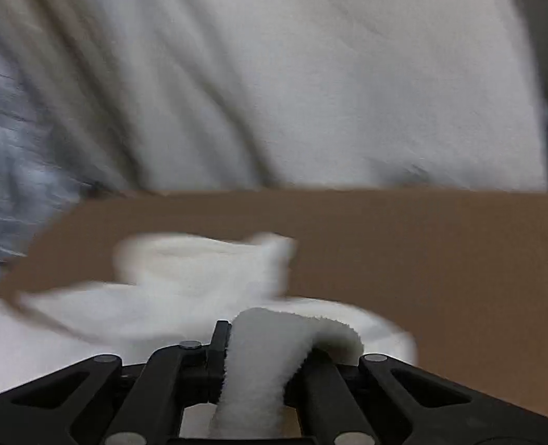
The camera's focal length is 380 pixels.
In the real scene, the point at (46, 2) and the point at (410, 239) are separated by 1200 millimeters, point to point.
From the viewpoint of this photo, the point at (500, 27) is 496 millimeters away.
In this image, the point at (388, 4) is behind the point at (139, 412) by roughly 452 millimeters.
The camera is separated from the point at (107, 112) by 1113 millimeters.
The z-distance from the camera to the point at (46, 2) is 906 millimeters.
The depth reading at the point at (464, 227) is 387 millimeters.
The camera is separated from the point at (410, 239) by 404 millimeters.
